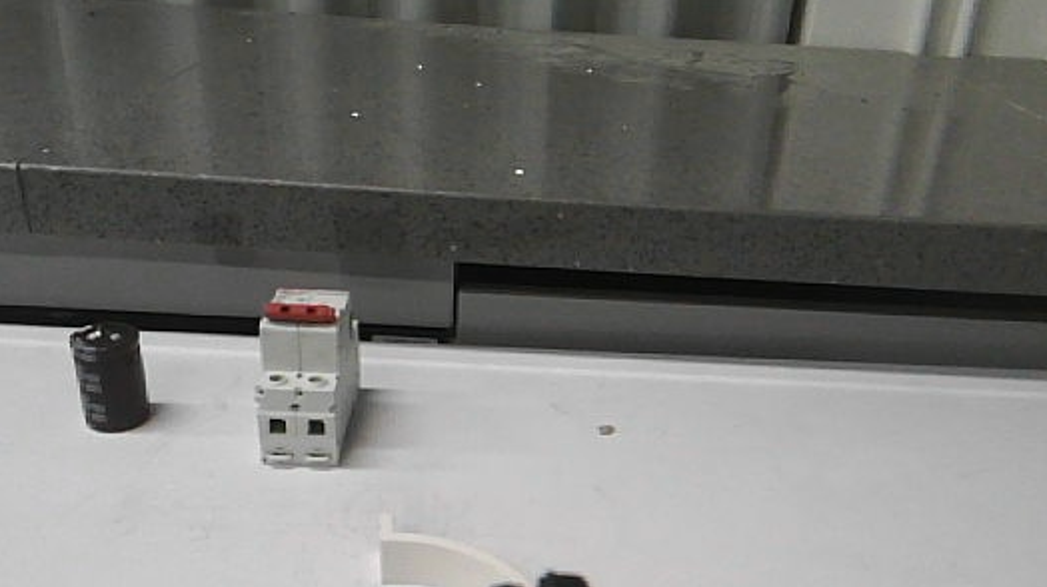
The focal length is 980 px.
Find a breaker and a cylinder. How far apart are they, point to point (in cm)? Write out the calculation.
Breaker: pixel (308, 386), depth: about 44.7 cm
Cylinder: pixel (104, 350), depth: about 46.2 cm
Difference across the image: about 9.9 cm
Depth difference = 46.2 - 44.7 = 1.5 cm
Distance = sqrt(difference across the image^2 + depth difference^2) = sqrt(9.9^2 + 1.5^2) = 10.0 cm
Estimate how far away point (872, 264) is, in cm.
56.2
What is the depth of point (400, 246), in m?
0.55
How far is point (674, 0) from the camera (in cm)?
109.9
